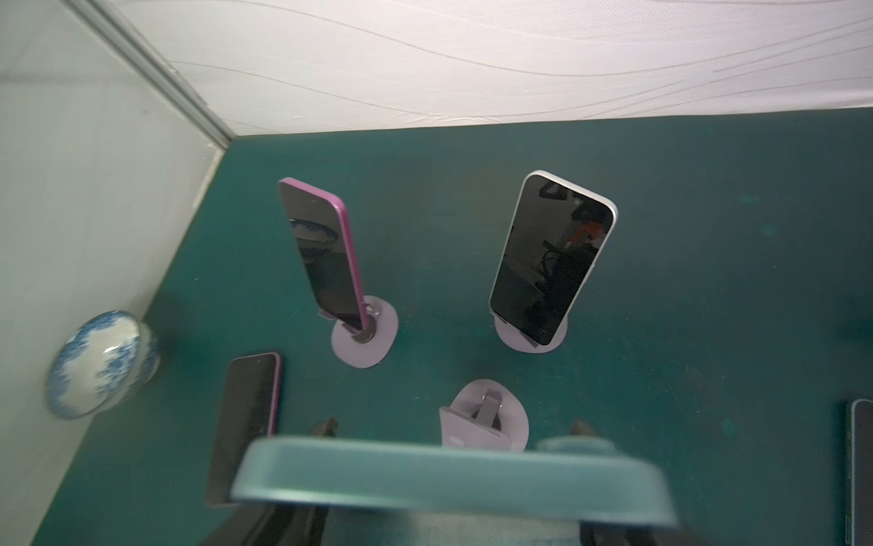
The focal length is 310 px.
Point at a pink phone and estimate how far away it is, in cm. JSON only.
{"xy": [325, 255], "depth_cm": 26.6}
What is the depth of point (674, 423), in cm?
29.8
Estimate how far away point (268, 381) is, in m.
0.38
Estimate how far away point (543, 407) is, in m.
0.32
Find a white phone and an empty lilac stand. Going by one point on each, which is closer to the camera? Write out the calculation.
White phone: pixel (548, 260), depth: about 24.9 cm
Empty lilac stand: pixel (513, 411), depth: about 32.6 cm
Comparison: 24.9 < 32.6
Closer to the camera: white phone
